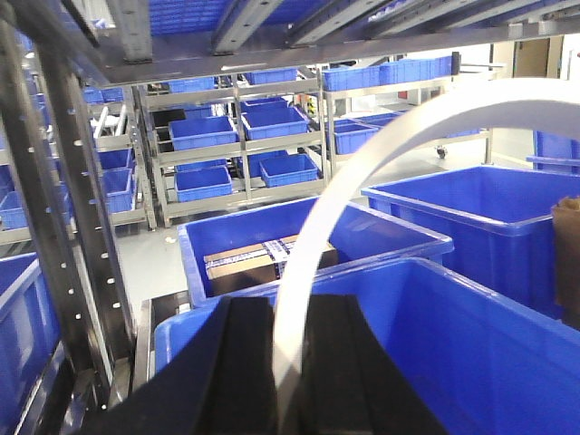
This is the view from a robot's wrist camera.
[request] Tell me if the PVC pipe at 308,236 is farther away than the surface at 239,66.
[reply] No
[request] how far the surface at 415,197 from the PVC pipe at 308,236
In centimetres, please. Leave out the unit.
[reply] 101.3
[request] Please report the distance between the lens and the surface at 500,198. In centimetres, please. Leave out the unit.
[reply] 110.2
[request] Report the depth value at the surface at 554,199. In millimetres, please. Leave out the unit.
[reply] 964
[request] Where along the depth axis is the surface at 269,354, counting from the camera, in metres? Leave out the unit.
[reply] 0.092
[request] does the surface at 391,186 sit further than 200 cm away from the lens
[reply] No
